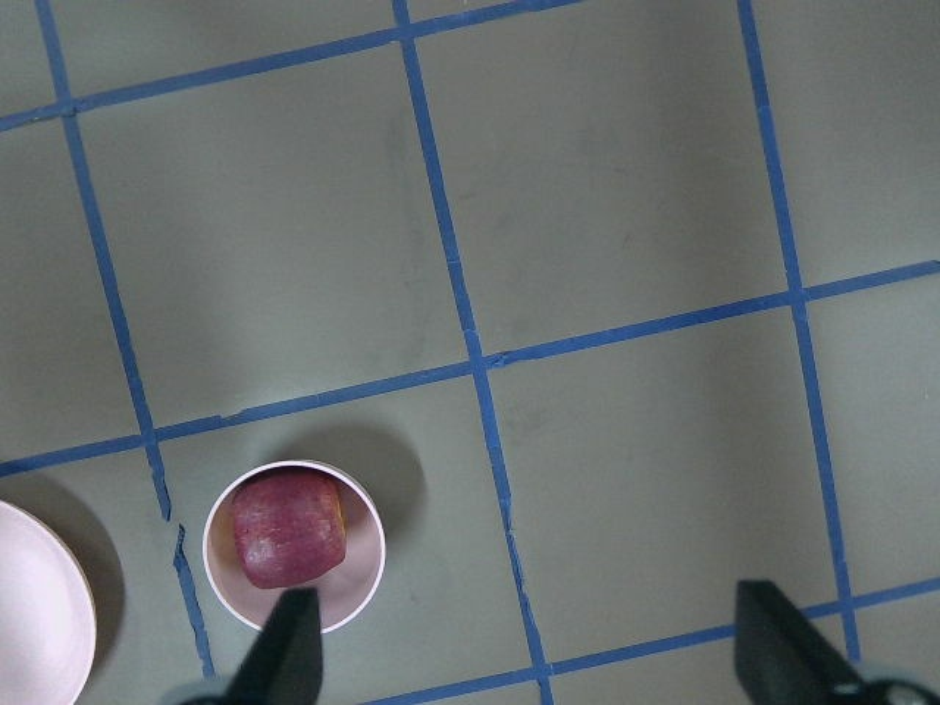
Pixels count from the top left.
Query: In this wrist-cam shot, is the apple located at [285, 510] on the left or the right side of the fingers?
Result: Left
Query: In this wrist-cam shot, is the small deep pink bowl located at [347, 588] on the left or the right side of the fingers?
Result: Left
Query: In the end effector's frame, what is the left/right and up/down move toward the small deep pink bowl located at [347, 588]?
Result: Left by 10.3 centimeters / down by 13.9 centimeters
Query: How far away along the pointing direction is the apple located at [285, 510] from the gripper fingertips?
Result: 27.4 centimeters
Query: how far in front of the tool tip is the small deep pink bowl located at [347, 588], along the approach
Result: 30.5 centimeters
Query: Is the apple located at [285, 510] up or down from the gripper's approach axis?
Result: Down
